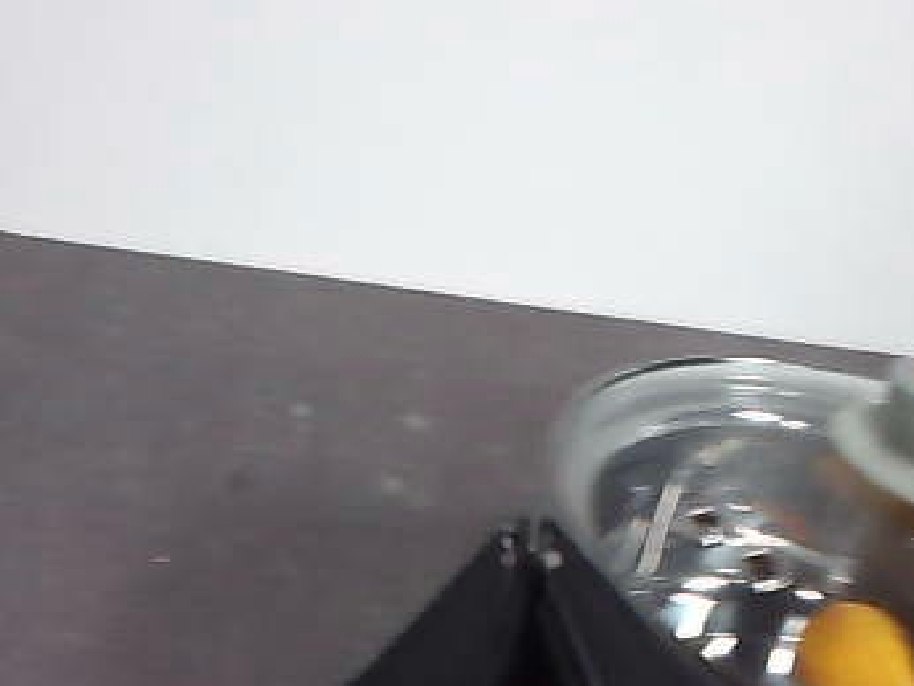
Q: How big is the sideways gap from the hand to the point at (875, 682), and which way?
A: right: 0.116 m
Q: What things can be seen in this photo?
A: Gripper jaws, clear round container, yellow-orange object, dark surface, white background
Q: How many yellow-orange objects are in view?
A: There is one yellow-orange object in view.
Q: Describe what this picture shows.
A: A black gripper points over a dark grey surface beside a clear, shiny round container, with a rounded yellow-orange object at the lower right and a plain white area behind.
